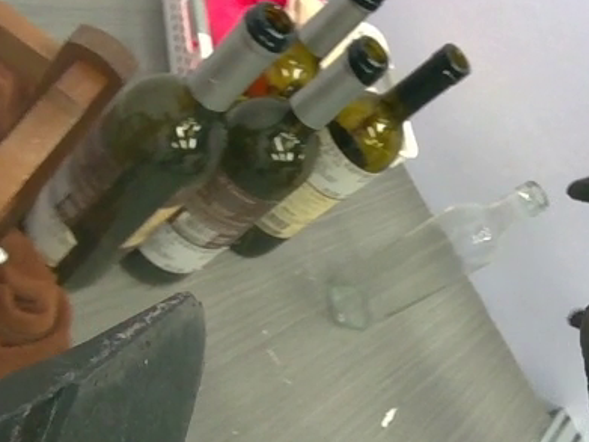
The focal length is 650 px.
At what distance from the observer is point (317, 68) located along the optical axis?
51.1cm

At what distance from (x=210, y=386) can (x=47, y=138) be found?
334mm

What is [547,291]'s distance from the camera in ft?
2.793

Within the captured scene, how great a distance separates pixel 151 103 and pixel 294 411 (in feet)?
1.094

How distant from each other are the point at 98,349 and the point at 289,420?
0.518 meters

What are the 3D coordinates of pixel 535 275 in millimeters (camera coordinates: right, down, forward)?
(332, 75, 857)

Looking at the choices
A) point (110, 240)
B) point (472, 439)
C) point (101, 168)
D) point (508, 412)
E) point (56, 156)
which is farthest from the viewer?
point (508, 412)

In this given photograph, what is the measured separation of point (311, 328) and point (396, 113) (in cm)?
25.3

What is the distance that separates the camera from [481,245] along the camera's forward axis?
0.583 meters

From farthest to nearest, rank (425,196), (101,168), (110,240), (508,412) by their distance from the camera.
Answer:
1. (425,196)
2. (508,412)
3. (110,240)
4. (101,168)

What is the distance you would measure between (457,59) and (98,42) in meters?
0.280

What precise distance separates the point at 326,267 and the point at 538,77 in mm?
372

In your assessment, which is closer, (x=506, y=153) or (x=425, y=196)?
(x=506, y=153)

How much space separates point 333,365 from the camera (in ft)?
2.186

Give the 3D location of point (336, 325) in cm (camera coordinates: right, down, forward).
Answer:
(4.7, 11.1, 69.6)

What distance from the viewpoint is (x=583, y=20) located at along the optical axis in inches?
29.61

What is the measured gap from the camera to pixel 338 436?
62.7 cm

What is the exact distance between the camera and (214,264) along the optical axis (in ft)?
2.088

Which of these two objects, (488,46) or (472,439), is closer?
(472,439)

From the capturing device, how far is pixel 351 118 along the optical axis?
53.2 cm

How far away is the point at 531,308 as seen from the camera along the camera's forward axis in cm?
87.1

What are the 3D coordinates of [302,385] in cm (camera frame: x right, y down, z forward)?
(0.9, 15.7, 62.9)

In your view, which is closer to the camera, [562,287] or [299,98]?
[299,98]
